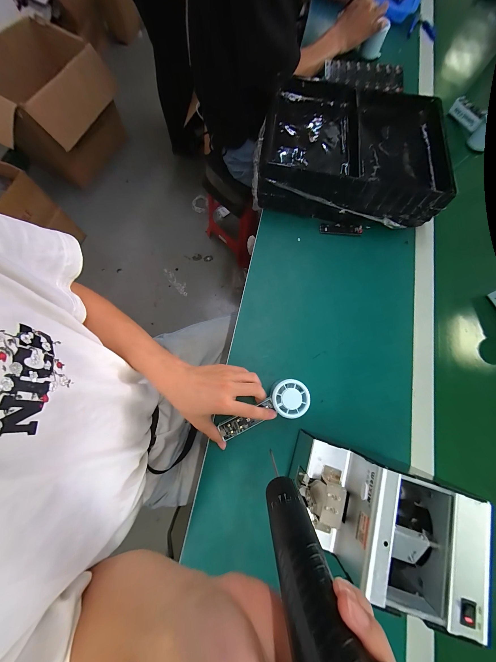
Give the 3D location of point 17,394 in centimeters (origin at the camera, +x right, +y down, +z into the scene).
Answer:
(-19.2, 5.3, 18.7)

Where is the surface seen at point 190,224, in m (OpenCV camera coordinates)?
(-0.321, -0.591, 1.252)

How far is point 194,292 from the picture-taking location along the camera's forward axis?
3.985 ft

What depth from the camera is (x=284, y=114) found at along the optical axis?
534mm

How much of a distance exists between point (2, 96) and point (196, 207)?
0.867 meters

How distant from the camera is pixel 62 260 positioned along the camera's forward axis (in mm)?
295

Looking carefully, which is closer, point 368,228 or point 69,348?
point 69,348

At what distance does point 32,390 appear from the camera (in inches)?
7.77

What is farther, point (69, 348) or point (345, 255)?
point (345, 255)

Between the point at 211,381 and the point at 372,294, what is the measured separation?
376 mm

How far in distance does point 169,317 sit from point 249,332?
83.9 cm

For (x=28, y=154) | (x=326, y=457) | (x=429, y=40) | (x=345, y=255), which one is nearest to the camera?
(x=326, y=457)

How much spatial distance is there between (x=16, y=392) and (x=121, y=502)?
22.4 centimetres

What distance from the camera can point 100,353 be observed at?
301 mm

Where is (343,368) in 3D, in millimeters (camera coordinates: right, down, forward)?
(183, 71, 428)

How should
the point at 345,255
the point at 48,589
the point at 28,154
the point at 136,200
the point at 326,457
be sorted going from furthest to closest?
the point at 136,200 → the point at 28,154 → the point at 345,255 → the point at 326,457 → the point at 48,589

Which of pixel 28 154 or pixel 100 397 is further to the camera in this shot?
pixel 28 154

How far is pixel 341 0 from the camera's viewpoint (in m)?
0.638

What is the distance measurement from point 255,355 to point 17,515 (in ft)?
1.081

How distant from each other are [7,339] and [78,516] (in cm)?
19.6

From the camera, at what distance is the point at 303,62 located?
0.529 meters

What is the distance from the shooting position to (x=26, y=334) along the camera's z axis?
20.8 centimetres

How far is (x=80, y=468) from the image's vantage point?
24.2 centimetres
